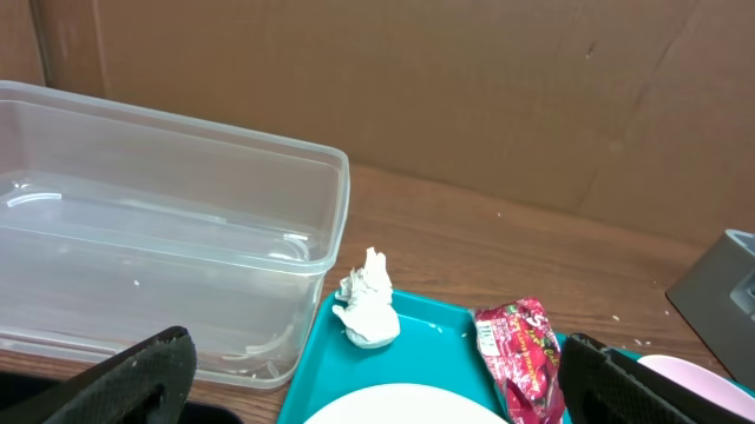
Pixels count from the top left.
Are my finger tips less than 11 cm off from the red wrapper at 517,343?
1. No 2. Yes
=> 1.
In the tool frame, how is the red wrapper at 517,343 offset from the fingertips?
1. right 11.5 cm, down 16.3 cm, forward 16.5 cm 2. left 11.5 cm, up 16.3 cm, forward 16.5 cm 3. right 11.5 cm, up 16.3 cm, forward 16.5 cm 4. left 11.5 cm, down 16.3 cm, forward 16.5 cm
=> 1.
